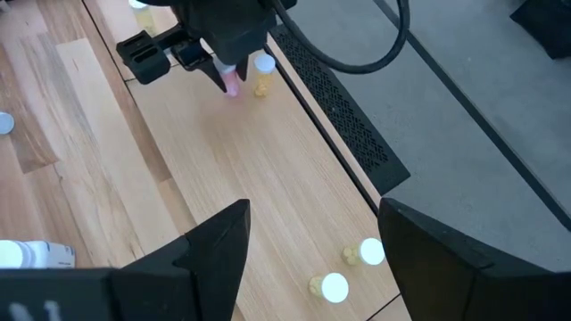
Hooking the white bottle at (34, 254) and towing it leftward across the picture would take it which way, away from the centre or toward the centre?
away from the centre
Working rightmost-first in the camera view, which should be grasped before the other, the small pale yellow-green medicine bottle at (264, 61) or the white bottle at (34, 254)?
the small pale yellow-green medicine bottle
